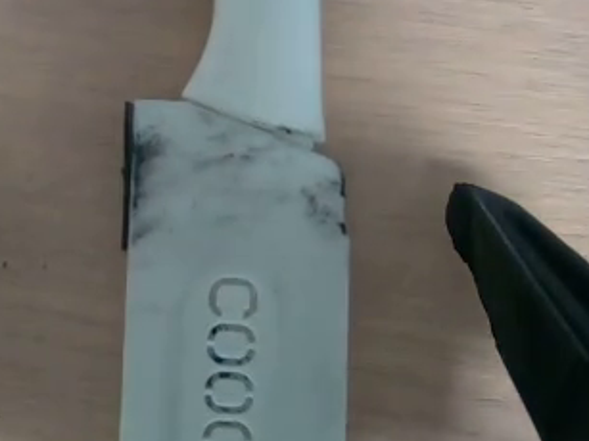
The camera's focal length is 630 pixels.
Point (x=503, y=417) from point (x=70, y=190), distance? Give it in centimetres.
approx. 10.0 cm

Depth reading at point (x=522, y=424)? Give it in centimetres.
approx. 13.8 cm

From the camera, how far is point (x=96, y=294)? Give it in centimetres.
approx. 12.3 cm

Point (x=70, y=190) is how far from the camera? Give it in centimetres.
approx. 12.5 cm

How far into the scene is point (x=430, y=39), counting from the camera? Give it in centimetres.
approx. 14.7 cm

